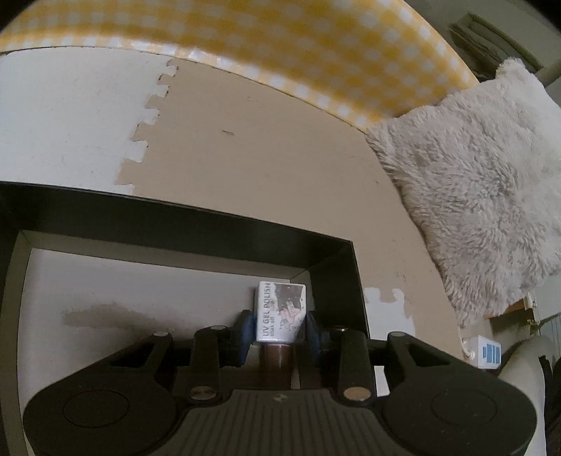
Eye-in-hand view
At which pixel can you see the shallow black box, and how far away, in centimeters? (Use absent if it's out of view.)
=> (218, 225), 12.0 centimeters
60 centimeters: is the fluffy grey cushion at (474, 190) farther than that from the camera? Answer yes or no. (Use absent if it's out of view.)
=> no
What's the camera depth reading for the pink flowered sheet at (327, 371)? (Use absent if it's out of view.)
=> absent
